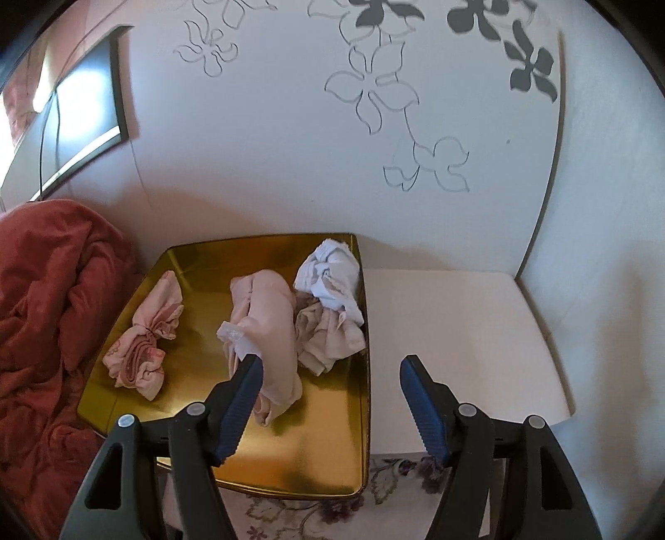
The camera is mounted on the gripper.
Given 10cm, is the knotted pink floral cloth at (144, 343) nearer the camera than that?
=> No
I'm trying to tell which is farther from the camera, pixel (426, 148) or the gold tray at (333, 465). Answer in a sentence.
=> Of pixel (426, 148) and the gold tray at (333, 465), the one sitting further away is pixel (426, 148).
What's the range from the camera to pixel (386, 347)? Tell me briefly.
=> Pixel (386, 347) appears at a camera distance of 25.5cm.
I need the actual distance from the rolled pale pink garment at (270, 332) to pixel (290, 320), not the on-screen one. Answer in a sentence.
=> The real-world distance between the rolled pale pink garment at (270, 332) and pixel (290, 320) is approximately 3.1cm.
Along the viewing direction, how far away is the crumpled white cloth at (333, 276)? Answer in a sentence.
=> Seen from the camera, the crumpled white cloth at (333, 276) lies at a depth of 22.4cm.
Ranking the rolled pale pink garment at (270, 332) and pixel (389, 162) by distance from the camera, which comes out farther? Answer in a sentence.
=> As for the rolled pale pink garment at (270, 332) and pixel (389, 162), the farther away is pixel (389, 162).
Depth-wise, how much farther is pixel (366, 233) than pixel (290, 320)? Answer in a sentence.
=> The additional distance from the camera to pixel (366, 233), beyond pixel (290, 320), is 10.3cm.
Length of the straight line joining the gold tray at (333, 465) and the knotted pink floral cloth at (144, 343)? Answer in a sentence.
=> As the crow flies, the gold tray at (333, 465) to the knotted pink floral cloth at (144, 343) is 23.2cm.
